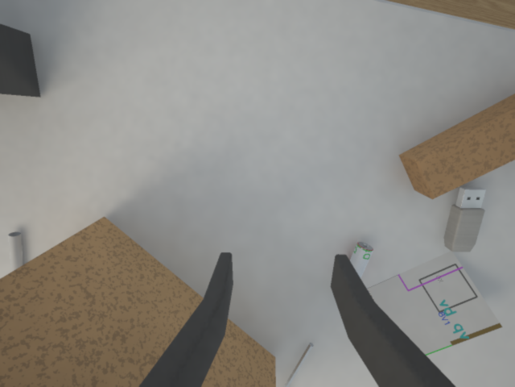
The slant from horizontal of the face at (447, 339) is 24°.
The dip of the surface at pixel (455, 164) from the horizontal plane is 0°.
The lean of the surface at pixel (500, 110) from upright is 0°.
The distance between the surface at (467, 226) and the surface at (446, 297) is 51 mm.
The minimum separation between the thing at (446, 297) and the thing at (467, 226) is 4 mm.
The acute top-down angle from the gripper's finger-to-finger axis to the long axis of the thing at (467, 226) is 89°.
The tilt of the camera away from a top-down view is 17°.
